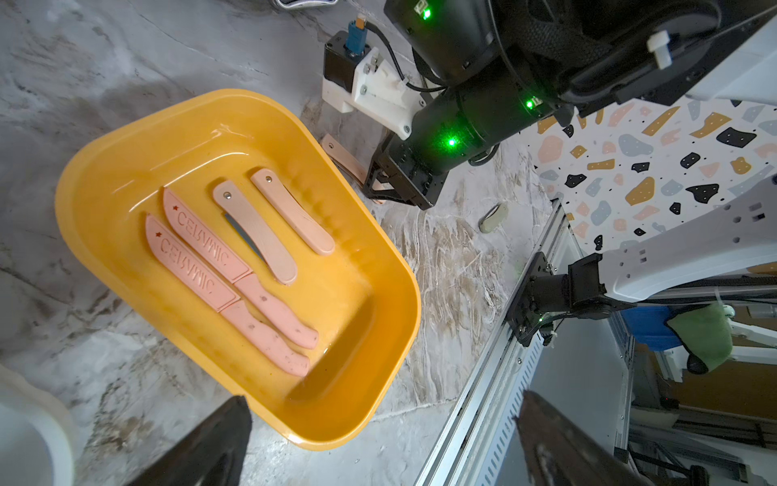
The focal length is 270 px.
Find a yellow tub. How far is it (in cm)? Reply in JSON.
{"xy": [228, 134], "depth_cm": 22.5}
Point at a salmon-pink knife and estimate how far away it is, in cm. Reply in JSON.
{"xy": [187, 225], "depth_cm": 21.3}
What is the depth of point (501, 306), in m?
0.467
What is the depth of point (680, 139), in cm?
52.2
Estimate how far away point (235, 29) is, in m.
0.270
